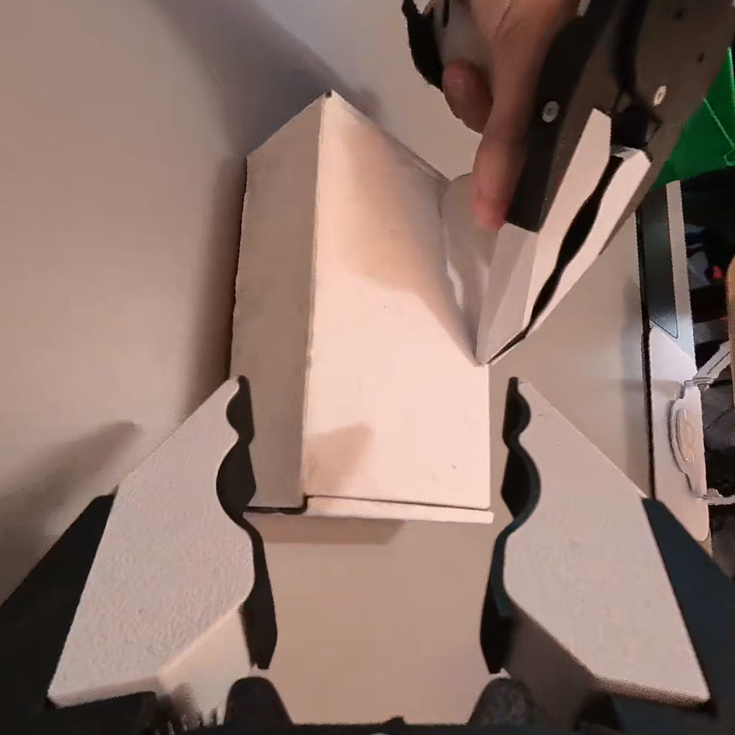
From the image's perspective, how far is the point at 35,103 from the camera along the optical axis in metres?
0.18

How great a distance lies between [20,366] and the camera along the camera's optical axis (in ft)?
0.52

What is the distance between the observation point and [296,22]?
27.2 cm

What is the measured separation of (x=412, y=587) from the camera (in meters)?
0.25

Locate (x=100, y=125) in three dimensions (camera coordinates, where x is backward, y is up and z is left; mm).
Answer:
(-194, 85, 97)

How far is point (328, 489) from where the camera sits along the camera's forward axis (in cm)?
15.9

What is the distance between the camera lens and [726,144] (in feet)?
1.52

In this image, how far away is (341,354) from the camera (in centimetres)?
17.4

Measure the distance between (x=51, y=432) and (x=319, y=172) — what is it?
126 millimetres

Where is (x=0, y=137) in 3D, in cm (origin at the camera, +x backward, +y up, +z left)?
(-17.1, 7.1, 11.7)

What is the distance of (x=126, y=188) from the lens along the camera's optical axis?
195 mm

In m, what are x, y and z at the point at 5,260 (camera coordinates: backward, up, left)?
(-0.164, 0.032, 0.114)

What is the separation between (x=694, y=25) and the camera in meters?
0.17

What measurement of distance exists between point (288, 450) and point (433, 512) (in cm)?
6.7
